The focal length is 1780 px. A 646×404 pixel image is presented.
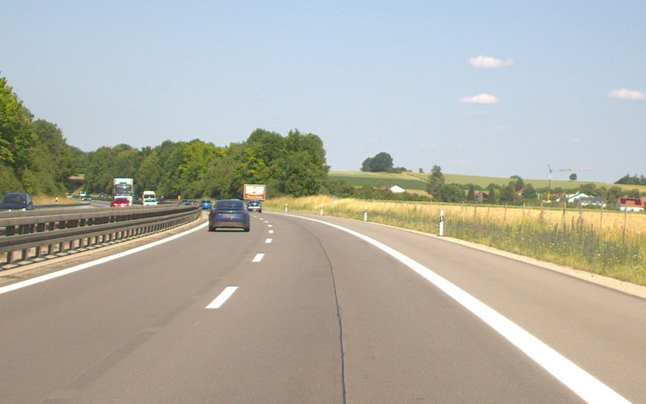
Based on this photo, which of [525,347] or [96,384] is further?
[525,347]

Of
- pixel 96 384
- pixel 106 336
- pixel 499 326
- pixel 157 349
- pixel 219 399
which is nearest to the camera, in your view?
pixel 219 399

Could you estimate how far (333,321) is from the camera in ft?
68.4

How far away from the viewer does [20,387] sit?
14021 mm

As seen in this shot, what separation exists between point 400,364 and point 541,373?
52.5 inches

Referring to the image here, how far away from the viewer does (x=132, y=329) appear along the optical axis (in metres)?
19.6

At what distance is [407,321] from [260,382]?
22.3ft

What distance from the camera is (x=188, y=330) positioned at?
1962 centimetres

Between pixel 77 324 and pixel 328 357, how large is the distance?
5.04 m

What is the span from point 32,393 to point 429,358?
4354 mm

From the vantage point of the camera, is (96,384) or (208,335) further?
(208,335)

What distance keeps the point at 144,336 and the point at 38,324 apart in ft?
6.70

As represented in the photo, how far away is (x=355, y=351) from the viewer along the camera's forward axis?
17.3 m

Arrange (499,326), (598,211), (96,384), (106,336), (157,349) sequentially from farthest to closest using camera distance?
(598,211) → (499,326) → (106,336) → (157,349) → (96,384)

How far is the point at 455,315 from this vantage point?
22.1m

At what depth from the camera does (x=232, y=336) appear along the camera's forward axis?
18.8 metres

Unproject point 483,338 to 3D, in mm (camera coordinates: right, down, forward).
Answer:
(1712, 1451, 18890)

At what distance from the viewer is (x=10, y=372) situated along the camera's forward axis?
15.0 metres

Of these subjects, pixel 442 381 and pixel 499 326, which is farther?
pixel 499 326

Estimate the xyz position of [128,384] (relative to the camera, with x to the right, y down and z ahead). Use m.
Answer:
(-1.55, 1.44, 14.15)

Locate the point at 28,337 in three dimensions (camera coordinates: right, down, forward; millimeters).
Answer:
(-3057, 1399, 18526)

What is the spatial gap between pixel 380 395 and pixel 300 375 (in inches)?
65.1

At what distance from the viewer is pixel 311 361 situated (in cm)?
1611
